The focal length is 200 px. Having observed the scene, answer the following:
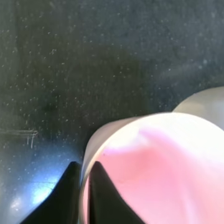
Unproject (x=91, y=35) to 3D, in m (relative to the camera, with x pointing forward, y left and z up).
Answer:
(0.164, 0.017, 0.062)

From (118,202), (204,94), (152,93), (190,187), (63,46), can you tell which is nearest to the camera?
(118,202)

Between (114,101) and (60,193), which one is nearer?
(60,193)

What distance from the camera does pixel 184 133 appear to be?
0.130 metres

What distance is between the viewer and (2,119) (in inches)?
5.39

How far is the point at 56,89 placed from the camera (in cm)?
15.3

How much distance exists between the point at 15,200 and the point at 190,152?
0.128 metres

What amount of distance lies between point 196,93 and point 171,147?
8.7 centimetres

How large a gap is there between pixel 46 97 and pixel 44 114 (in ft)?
0.045

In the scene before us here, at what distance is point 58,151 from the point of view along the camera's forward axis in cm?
15.5

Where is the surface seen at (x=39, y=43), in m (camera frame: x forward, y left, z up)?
(0.147, 0.055, 0.053)

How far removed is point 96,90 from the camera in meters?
0.167

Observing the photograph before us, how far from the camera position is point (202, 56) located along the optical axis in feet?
0.690

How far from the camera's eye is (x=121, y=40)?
0.175 meters

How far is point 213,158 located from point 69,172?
0.280 feet

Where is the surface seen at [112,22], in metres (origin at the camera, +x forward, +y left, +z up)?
(0.171, 0.000, 0.075)

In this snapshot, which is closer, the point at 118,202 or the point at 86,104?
the point at 118,202

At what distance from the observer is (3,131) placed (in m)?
0.138

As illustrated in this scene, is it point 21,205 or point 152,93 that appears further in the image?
point 152,93

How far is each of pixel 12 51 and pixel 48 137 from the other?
0.070 m

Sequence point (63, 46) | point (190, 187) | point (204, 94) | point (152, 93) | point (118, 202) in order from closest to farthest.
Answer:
1. point (118, 202)
2. point (190, 187)
3. point (63, 46)
4. point (152, 93)
5. point (204, 94)

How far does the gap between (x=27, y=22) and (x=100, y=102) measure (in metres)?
0.084

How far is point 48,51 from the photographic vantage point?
0.149 m
